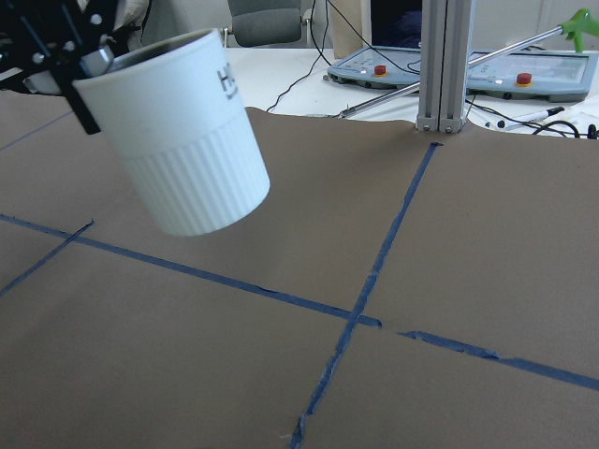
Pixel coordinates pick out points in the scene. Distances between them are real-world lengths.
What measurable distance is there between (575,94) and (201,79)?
895 mm

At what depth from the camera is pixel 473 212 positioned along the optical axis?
0.509 meters

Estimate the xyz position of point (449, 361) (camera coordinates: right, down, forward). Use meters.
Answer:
(0.125, 0.116, 0.362)

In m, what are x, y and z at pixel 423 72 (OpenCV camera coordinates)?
(0.173, -0.212, 0.610)

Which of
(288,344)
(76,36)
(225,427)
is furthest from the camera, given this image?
(288,344)

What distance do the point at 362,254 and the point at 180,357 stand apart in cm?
21.6

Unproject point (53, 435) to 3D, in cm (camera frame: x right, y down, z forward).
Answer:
(-20.4, 17.6, 35.6)

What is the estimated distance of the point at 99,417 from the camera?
1.192 feet

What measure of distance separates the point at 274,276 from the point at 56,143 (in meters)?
0.618

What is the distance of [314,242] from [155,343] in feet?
0.660

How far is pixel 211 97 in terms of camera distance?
0.274 meters

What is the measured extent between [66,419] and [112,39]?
308mm

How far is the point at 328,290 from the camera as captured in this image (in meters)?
0.443

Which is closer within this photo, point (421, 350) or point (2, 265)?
point (421, 350)

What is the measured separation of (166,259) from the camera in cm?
51.6

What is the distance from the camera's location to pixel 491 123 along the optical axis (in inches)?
34.26

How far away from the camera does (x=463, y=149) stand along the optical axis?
2.040 feet

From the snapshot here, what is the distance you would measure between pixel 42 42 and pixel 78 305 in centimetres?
31.5

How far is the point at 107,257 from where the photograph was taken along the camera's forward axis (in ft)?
1.753

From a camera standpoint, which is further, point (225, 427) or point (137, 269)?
point (137, 269)

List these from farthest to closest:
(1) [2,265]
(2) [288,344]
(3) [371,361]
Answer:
(1) [2,265] > (2) [288,344] > (3) [371,361]

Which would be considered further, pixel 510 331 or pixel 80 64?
pixel 510 331

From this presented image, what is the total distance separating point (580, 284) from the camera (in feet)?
1.334
